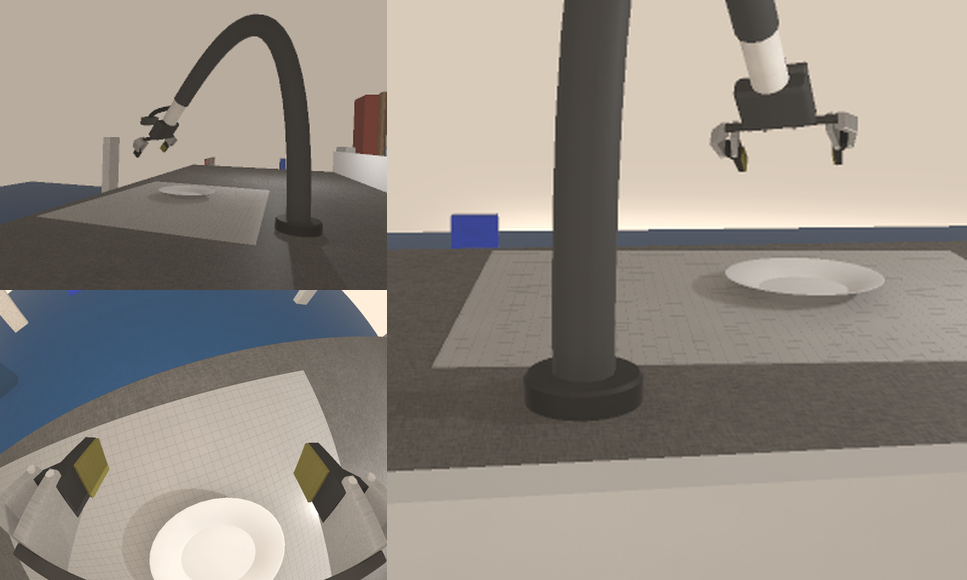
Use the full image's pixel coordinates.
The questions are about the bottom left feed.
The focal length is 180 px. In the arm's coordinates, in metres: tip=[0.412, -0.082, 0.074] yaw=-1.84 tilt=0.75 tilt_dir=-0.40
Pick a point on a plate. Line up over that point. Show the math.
Plate: pixel (218, 544)
Where the gripper would land if it went straight down: (188, 464)
Error right in the picture ≈ 0.038 m
Error up in the picture ≈ -0.103 m
Picture right, in the arm's axes = (cos(yaw), sin(yaw)) = (cos(-1.84), sin(-1.84)) = (-0.266, -0.964)
Picture up, in the arm's axes = (-sin(yaw), cos(yaw)) = (0.964, -0.266)
Move = error right × picture right + error up × picture up = 0.038 × (-0.266, -0.964) + (-0.103) × (0.964, -0.266) = (-0.109, -0.009) m
Target = tip + move = (0.412, -0.082) + (-0.109, -0.009) = (0.303, -0.091) m
Length of the move = √((-0.109)² + (-0.009)²) = 0.109 m
Lined up before moving (within 0.02 m)? 0.109 ≥ 0.02, so no
